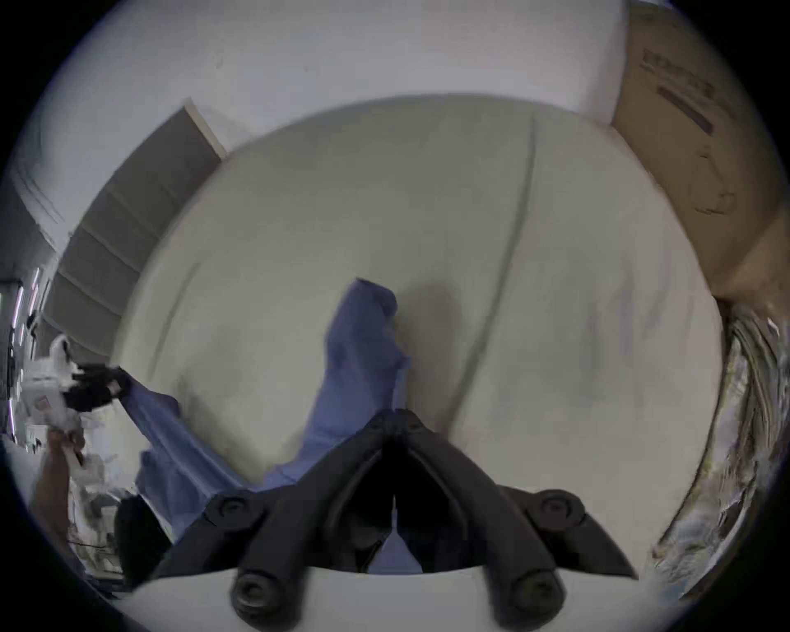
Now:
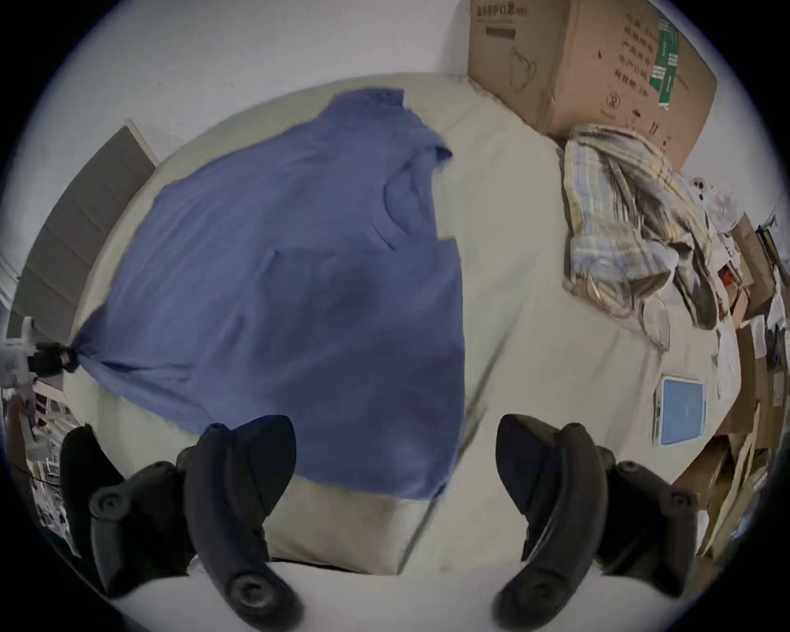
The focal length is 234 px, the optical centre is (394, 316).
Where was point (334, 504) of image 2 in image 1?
out of view
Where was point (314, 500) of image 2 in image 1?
out of view
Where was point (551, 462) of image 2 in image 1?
on the gripper
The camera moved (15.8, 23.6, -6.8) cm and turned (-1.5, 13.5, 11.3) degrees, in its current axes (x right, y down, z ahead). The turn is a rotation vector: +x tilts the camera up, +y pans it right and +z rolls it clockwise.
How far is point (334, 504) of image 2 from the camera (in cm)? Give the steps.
Same point in image 1: out of view, so can't triangulate
Depth ≈ 12.0 cm
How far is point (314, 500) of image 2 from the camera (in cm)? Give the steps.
Same point in image 1: out of view, so can't triangulate
Depth ≈ 12.1 cm
